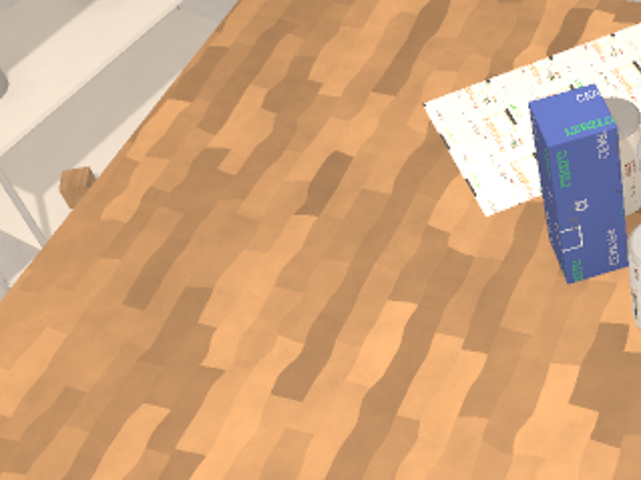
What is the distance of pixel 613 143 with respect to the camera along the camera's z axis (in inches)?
42.49

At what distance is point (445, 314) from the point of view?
122.7cm

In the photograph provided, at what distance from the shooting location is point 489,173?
4.411 ft

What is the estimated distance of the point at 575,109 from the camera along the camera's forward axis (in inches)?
43.01

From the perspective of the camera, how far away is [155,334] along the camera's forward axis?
1306 mm
